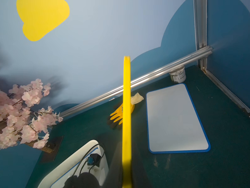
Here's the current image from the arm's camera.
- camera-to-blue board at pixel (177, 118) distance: 459 mm
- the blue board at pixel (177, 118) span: 311 mm
